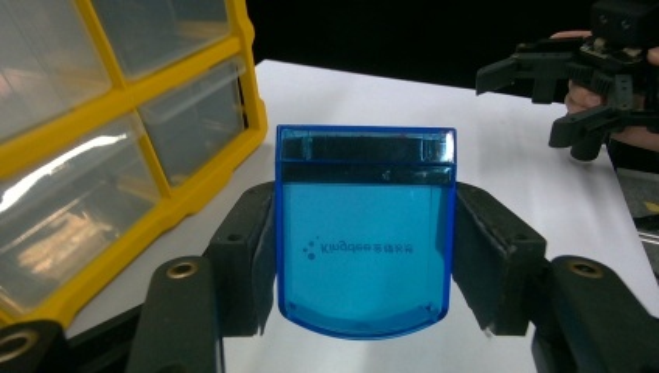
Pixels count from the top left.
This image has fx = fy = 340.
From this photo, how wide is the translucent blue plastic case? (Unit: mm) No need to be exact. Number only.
45

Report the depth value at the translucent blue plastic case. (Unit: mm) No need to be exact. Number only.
84

